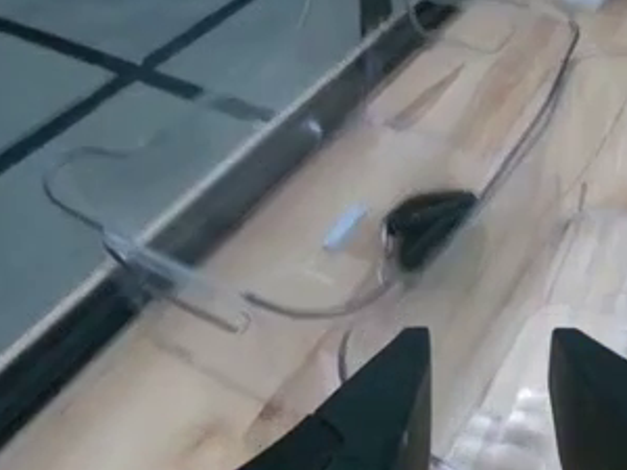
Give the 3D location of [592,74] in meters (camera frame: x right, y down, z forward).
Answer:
(0.219, -0.127, 0.504)

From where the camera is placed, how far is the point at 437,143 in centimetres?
46.5

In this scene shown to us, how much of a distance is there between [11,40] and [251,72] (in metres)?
0.88

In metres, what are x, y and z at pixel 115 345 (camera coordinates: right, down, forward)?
(-0.101, 0.058, 0.378)

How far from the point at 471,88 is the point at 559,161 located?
10.4 centimetres

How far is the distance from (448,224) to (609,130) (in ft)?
0.52

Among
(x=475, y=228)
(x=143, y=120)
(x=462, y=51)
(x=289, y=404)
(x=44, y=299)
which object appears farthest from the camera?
(x=143, y=120)

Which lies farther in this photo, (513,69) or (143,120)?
(143,120)

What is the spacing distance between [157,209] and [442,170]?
0.18 metres

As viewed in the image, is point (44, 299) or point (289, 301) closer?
point (289, 301)

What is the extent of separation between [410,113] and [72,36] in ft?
7.41

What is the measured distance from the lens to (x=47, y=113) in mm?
2151

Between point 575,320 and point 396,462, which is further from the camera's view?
point 575,320

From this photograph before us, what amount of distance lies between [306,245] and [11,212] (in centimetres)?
159.8

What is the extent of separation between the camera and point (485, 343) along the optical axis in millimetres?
344

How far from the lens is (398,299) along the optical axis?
37.2 centimetres

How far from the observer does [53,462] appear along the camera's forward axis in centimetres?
33.4

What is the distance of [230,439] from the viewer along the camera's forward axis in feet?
1.07

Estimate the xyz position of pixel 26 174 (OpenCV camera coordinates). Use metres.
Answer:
(-0.742, -0.159, 1.941)

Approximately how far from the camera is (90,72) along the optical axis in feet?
7.55

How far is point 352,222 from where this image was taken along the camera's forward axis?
0.42 metres

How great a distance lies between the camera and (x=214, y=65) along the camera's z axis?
7.398 ft

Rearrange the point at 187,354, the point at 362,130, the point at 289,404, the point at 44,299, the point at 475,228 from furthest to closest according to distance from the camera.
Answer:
the point at 44,299 > the point at 362,130 > the point at 475,228 > the point at 187,354 > the point at 289,404
